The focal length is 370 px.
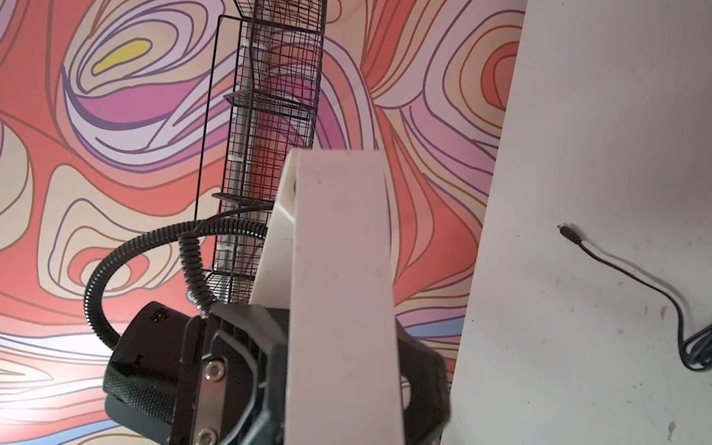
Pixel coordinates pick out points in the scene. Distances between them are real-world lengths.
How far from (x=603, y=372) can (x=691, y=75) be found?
0.196m

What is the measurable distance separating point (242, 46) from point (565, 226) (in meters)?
0.480

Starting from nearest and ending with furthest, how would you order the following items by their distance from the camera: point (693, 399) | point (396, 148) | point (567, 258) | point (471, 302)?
point (693, 399), point (567, 258), point (471, 302), point (396, 148)

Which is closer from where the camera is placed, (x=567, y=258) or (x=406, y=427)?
(x=406, y=427)

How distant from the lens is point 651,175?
0.270 m

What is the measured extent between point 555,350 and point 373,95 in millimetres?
417

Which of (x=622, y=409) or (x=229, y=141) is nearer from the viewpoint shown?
(x=622, y=409)

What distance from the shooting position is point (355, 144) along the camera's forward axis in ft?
1.944

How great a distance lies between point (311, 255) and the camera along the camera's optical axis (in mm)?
81

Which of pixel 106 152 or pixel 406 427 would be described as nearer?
pixel 406 427

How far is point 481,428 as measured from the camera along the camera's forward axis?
1.440 feet

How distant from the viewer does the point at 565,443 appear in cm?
30.1

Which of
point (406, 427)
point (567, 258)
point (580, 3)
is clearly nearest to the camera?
point (406, 427)

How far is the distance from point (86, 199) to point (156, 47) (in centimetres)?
24.9

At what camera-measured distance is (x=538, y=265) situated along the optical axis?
38.6 cm

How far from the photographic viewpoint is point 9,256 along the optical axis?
1.860ft

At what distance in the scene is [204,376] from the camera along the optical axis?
0.137 meters

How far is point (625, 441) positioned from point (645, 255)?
11.6 cm

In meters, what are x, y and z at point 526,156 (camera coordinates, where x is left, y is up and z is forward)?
(-0.201, 0.072, 0.454)

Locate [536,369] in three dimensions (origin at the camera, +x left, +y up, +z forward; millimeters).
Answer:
(-170, -132, 355)

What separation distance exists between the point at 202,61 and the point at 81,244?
33.7 centimetres

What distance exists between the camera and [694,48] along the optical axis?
0.839ft

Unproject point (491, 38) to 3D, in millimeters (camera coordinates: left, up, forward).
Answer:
(-206, 264, 591)
